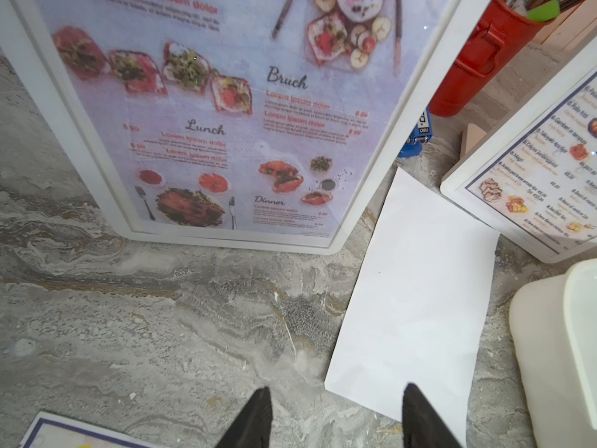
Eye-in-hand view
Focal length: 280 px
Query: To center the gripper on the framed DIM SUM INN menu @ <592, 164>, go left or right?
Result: Horizontally, the framed DIM SUM INN menu @ <592, 164> is offset from the gripper to the right.
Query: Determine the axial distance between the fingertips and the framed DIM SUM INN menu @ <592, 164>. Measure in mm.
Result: To be level with the framed DIM SUM INN menu @ <592, 164>, the gripper must still advance 175 mm.
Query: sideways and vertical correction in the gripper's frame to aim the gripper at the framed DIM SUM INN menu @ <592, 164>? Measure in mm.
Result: Aligning the claw with the framed DIM SUM INN menu @ <592, 164> in the gripper frame takes 218 mm to the right and 35 mm up.
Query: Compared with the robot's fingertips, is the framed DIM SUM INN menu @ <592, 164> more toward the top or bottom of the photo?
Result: The framed DIM SUM INN menu @ <592, 164> is closer to the top edge than the robot's fingertips.
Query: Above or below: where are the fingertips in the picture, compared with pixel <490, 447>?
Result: The fingertips appear above pixel <490, 447> in the picture.
